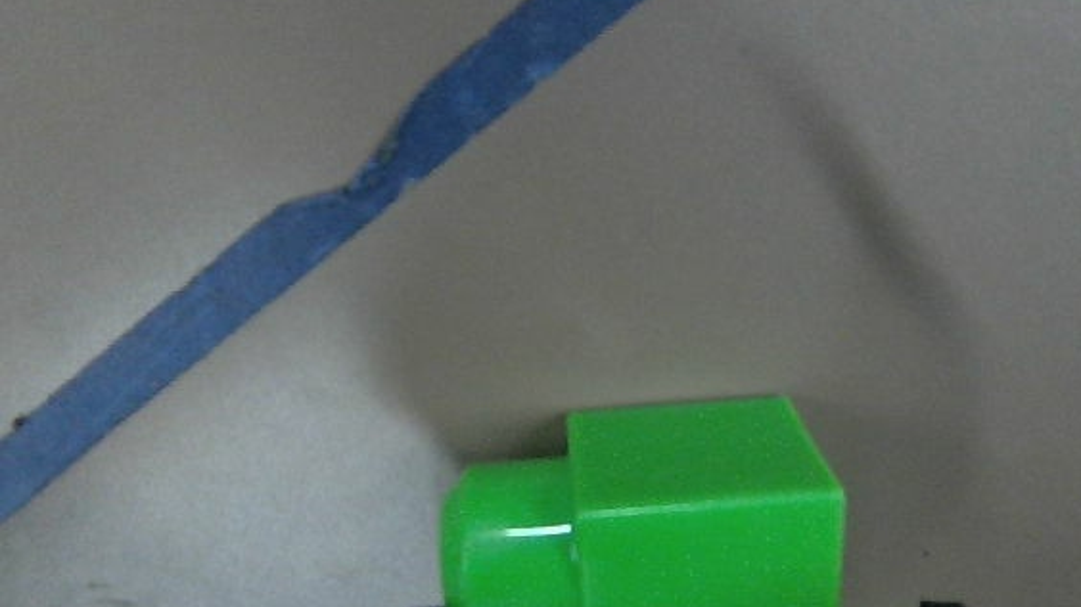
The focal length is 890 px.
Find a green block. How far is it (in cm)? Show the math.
Location: (641, 583)
Edges: (445, 586), (838, 586)
Span in pixels = 838 - 445 = 393 px
True span ≈ 5.7 cm
Depth = focal length × true span / span in pixels = 890 × 5.7 / 393 = 12.9 cm
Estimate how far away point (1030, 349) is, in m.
0.15
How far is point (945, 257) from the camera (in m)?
0.14
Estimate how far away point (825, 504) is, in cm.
12.4
